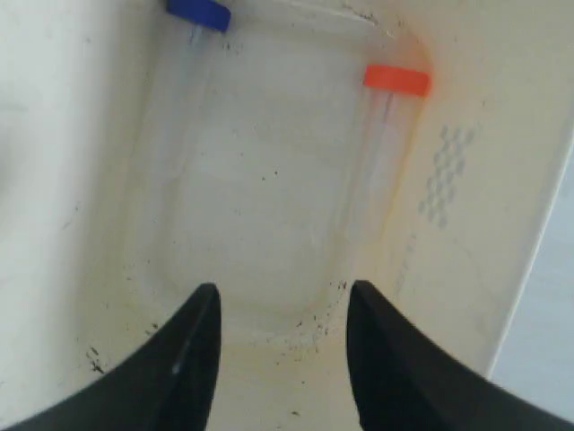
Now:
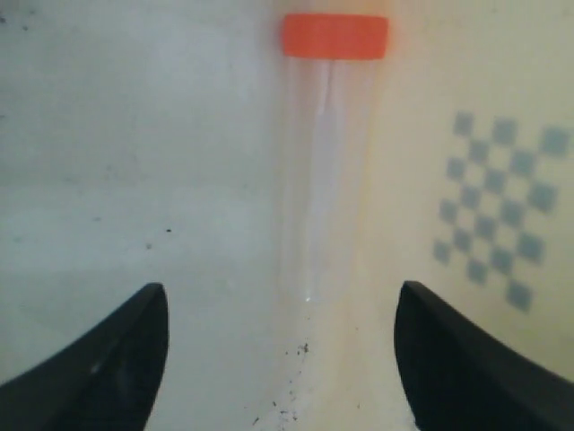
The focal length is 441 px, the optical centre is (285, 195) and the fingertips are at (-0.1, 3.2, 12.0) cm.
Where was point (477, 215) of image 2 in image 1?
[438, 182]
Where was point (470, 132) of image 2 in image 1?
[445, 136]
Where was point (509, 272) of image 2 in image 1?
[442, 209]
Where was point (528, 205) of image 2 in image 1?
[455, 171]
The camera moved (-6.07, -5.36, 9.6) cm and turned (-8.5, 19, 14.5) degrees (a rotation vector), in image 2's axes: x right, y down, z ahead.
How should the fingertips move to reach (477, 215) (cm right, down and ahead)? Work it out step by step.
Match in image 1: (438, 182)
Lens distortion: small
Without the rotation = (438, 182) rotated by (8.5, -19, -14.5) degrees = (273, 100)
Shift in x = 273 - 477 = -204 px
Pixels from centre = 273 - 285 = -12 px
Depth = (focal length × move right - pixels from centre × move ahead) / shift = (441 × (-6.07) - (-12) × 9.6) / (-204) = (-2676.87 - (-115.2)) / (-204) = -2561.67 / (-204) = 12.6 cm
Right of the camera = (x - centre x) × depth / focal length = (477 - 285) × 12.6 / 441 = 5.5 cm
Down from the camera = (y - centre y) × depth / focal length = (215 - 195) × 12.6 / 441 = 0.6 cm
From the fingertips = (right, down, depth) - fingertips = (5.5, 0.6, 12.6) - (-0.1, 3.2, 12.0) = (5.6, -2.6, 0.6) cm
If I closed now, would that point be between the fingertips? no
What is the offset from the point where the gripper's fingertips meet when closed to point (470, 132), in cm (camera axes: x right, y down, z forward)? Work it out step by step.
Match in image 1: (445, 136)
Lens distortion: small
Without the rotation = (445, 136) rotated by (8.5, -19, -14.5) degrees = (269, 53)
Shift in x = 269 - 470 = -201 px
Pixels from centre = 269 - 285 = -16 px
Depth = (focal length × move right - pixels from centre × move ahead) / shift = (441 × (-6.07) - (-16) × 9.6) / (-201) = (-2676.87 - (-153.6)) / (-201) = -2523.27 / (-201) = 12.6 cm
Right of the camera = (x - centre x) × depth / focal length = (470 - 285) × 12.6 / 441 = 5.3 cm
Down from the camera = (y - centre y) × depth / focal length = (132 - 195) × 12.6 / 441 = -1.8 cm
From the fingertips = (right, down, depth) - fingertips = (5.3, -1.8, 12.6) - (-0.1, 3.2, 12.0) = (5.4, -5.0, 0.6) cm
If I closed now, would that point be between the fingertips? no
